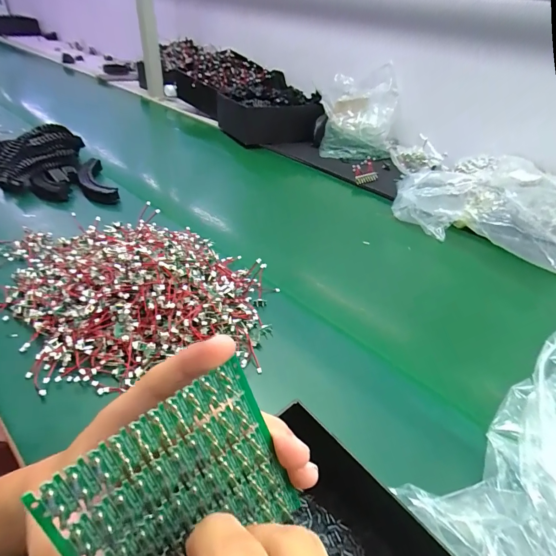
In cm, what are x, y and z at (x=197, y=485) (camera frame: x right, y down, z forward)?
(-3.3, 8.5, 14.5)

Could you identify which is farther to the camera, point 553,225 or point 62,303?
point 553,225

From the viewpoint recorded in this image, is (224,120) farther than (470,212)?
Yes

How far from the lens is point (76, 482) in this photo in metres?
0.119

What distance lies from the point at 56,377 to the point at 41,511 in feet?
0.849

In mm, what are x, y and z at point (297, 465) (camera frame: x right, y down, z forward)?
(9, 85, 161)

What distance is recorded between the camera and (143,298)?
365 mm

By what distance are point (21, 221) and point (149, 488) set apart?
55.8cm

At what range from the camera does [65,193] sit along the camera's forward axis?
1.974 ft

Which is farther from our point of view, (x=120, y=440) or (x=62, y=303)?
(x=62, y=303)

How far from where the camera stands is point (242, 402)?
0.155 m

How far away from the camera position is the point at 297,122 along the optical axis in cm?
104.2

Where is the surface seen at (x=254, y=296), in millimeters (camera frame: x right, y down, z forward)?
(-30, 23, 445)

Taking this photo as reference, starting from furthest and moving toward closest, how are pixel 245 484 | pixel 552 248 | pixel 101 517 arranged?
1. pixel 552 248
2. pixel 245 484
3. pixel 101 517

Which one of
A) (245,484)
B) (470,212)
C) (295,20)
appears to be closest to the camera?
(245,484)

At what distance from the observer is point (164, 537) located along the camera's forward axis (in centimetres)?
13.8

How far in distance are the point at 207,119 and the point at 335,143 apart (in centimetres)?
38.2

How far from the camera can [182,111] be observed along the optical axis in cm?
113.1

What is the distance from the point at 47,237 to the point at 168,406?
473 millimetres

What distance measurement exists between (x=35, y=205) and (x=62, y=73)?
1292mm

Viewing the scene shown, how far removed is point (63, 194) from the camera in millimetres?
601

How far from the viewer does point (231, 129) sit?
102.4cm

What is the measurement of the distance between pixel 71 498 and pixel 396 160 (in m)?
0.954
